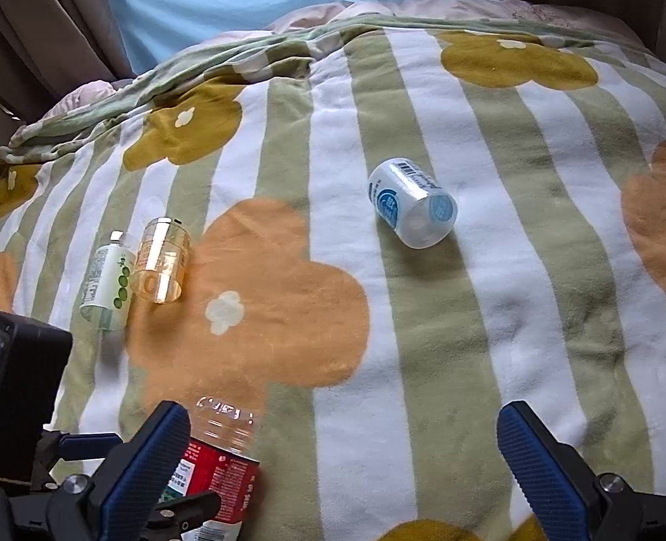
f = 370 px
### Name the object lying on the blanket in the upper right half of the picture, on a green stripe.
A clear container with a blue-and-white label

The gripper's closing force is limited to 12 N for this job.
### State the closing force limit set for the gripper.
12 N

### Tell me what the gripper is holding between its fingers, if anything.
The gripper isn't holding anything between its fingers.

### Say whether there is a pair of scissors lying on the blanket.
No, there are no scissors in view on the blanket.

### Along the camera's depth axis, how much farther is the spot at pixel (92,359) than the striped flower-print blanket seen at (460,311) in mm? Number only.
75

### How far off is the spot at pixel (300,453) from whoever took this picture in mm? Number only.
254

